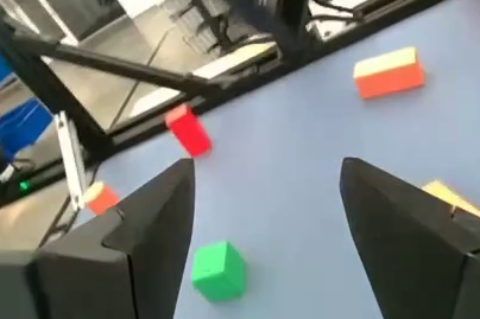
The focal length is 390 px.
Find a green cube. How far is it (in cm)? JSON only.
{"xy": [219, 270], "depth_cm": 27.8}
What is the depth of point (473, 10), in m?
0.420
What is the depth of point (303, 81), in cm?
49.4
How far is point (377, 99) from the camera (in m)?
0.387
